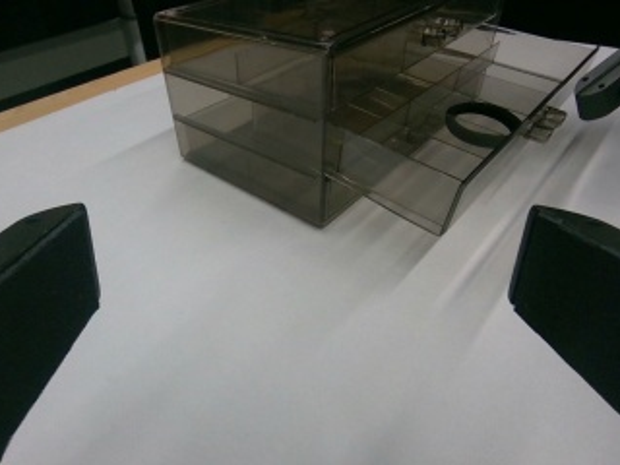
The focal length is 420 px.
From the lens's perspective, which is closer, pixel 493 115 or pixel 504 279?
pixel 504 279

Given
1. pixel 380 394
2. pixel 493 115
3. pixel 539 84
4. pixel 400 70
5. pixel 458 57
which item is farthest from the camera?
pixel 539 84

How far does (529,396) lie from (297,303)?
107 millimetres

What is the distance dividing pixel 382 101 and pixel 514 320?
0.137 metres

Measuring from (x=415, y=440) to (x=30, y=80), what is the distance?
1891 mm

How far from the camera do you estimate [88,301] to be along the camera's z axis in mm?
84

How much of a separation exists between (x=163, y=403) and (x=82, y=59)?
191.3cm

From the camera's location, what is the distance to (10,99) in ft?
4.937

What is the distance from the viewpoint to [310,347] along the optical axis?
0.193 m

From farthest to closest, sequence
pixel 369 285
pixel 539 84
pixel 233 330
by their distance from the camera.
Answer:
pixel 539 84
pixel 369 285
pixel 233 330

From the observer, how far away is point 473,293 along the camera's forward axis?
0.220 m

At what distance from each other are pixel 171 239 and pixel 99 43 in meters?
1.858

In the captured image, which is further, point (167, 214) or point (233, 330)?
point (167, 214)

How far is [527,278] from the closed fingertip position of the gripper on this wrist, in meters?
0.054

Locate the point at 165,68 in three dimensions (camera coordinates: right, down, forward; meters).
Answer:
(-0.095, -0.107, 0.268)

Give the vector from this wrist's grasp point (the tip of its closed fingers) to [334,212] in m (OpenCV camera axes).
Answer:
(0.019, -0.008, 0.150)

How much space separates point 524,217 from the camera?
0.268 m

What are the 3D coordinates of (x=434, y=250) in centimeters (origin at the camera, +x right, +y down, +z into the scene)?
(7.0, 1.0, 24.4)

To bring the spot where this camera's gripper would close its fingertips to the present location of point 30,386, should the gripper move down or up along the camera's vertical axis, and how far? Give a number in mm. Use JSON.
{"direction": "down", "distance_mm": 30}

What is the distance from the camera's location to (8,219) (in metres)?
0.261

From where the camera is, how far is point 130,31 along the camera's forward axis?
1.813 meters

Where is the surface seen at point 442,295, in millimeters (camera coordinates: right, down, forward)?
(66, 32, 219)

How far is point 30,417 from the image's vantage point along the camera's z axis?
0.534 ft

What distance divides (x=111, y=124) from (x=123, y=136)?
3.0 cm

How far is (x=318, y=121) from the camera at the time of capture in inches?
8.35

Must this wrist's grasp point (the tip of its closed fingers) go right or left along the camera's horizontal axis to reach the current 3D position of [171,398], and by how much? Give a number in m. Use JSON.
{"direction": "left", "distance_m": 0.054}

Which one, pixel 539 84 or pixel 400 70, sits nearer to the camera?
pixel 400 70
